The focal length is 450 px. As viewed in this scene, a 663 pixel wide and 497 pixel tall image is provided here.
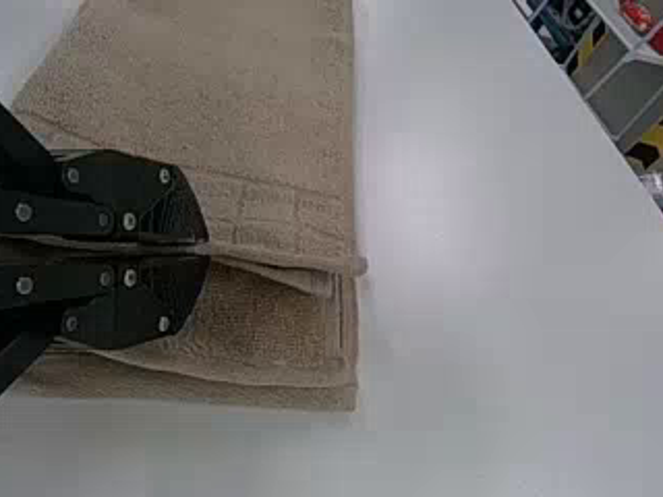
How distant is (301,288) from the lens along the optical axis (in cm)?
22.4

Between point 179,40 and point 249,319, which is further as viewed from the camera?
point 179,40

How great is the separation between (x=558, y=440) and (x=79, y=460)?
21.9 cm

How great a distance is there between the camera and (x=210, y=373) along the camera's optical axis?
19.6cm

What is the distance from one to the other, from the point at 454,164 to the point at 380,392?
188 mm

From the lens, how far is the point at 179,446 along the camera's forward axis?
179 millimetres

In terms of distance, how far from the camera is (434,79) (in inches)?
15.34

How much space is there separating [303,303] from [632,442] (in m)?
0.198

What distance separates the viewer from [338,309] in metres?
0.229

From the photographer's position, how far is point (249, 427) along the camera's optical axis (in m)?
0.190

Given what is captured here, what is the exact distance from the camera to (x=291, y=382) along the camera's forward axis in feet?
0.667

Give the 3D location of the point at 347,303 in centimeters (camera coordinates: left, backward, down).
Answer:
(-0.8, -23.2, 2.8)

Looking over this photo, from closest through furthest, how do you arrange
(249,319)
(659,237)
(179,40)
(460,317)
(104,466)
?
1. (104,466)
2. (249,319)
3. (460,317)
4. (179,40)
5. (659,237)

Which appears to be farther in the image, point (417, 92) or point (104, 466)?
point (417, 92)

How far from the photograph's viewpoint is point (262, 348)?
0.209 metres

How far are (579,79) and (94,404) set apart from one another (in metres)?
2.656

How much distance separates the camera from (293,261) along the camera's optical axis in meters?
0.221

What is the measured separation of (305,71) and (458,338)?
8.54 inches

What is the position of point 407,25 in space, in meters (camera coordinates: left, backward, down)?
(-0.074, -0.430, -0.216)

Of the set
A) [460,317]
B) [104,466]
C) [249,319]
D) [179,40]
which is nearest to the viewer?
[104,466]

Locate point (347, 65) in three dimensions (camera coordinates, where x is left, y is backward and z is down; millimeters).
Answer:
(-12, -348, -143)

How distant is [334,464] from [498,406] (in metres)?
0.093

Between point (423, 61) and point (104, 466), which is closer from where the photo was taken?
point (104, 466)
